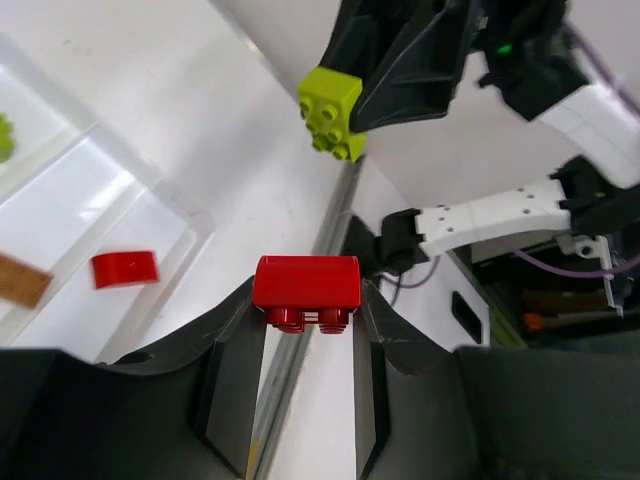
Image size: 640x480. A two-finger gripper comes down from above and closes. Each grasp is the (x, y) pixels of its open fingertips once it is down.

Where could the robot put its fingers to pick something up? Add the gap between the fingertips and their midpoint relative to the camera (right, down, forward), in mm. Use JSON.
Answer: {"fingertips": [[120, 246], [130, 297]], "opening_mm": 54, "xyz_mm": [-194, 28, 390]}

